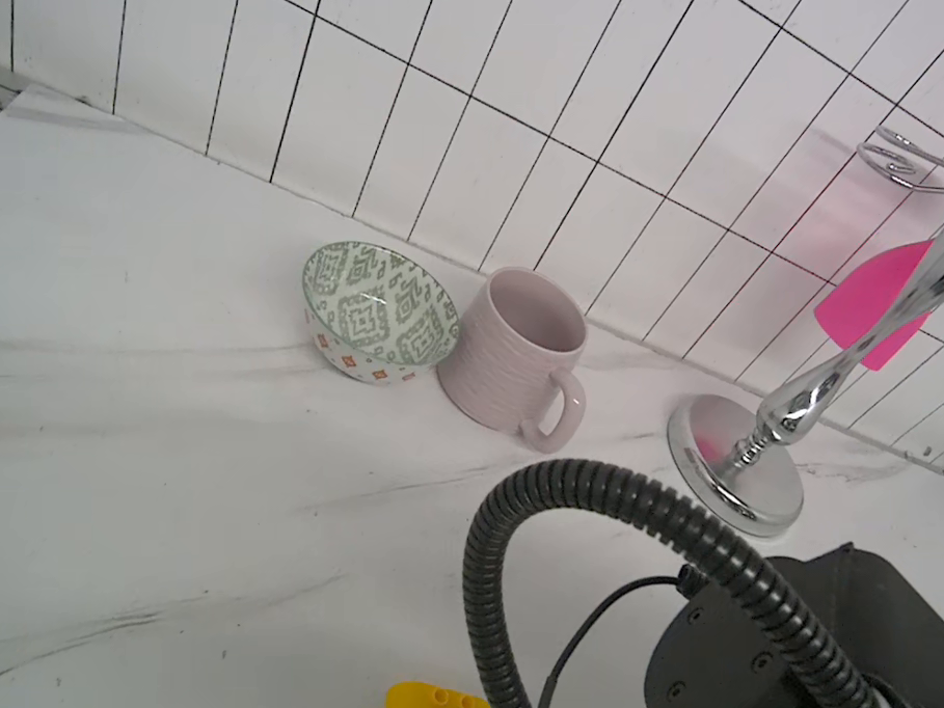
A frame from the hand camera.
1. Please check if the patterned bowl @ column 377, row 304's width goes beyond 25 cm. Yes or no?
No
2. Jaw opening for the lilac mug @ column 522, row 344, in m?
0.096
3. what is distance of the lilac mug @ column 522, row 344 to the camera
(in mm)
496
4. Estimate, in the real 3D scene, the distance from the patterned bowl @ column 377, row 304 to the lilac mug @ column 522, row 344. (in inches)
4.6
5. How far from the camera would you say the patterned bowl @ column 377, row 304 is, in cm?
52.9
